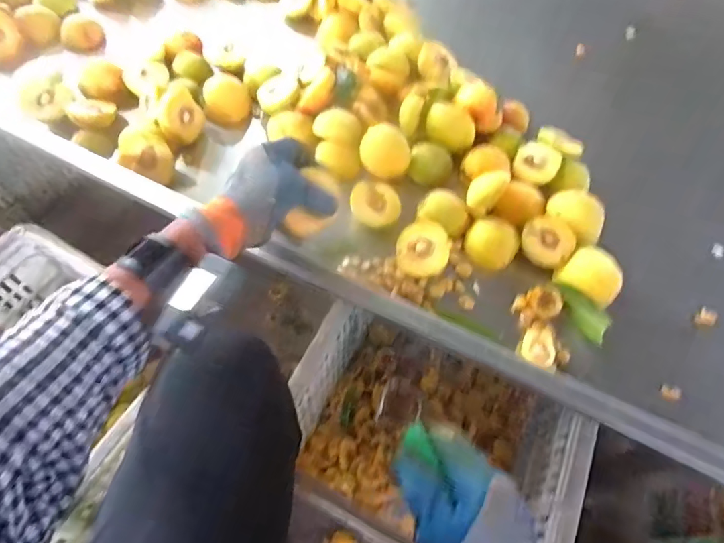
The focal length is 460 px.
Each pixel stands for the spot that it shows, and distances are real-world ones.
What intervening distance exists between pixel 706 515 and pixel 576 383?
0.443 meters

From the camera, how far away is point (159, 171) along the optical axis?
1.776 feet

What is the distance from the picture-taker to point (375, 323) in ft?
2.935

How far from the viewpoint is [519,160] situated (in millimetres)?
573

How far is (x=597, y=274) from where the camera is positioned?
1.598ft

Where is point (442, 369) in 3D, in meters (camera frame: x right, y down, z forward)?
(0.145, 0.175, 0.849)

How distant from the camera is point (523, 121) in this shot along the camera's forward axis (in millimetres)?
607

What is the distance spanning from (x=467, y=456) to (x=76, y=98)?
64.5 centimetres

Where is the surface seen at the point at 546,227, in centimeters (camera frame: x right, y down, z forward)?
(20.3, -5.0, 51.5)

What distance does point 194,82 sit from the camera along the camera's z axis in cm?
63.2

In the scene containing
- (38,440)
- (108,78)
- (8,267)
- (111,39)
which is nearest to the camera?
(38,440)

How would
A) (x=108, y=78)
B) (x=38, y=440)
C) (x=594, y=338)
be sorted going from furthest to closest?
(x=108, y=78)
(x=594, y=338)
(x=38, y=440)

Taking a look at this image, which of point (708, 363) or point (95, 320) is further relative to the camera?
point (708, 363)

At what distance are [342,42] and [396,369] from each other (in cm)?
55.9

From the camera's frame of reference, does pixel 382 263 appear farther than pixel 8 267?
No

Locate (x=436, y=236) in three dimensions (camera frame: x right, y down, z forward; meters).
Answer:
(0.078, -0.038, 0.494)

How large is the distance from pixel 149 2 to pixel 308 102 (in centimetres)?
39.9

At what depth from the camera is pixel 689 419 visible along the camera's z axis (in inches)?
17.71

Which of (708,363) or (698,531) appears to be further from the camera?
(698,531)

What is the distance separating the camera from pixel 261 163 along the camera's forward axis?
0.391 meters

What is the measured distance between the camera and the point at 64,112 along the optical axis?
0.581 meters

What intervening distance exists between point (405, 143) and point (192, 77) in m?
0.328

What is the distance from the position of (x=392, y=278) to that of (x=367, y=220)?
0.073 m
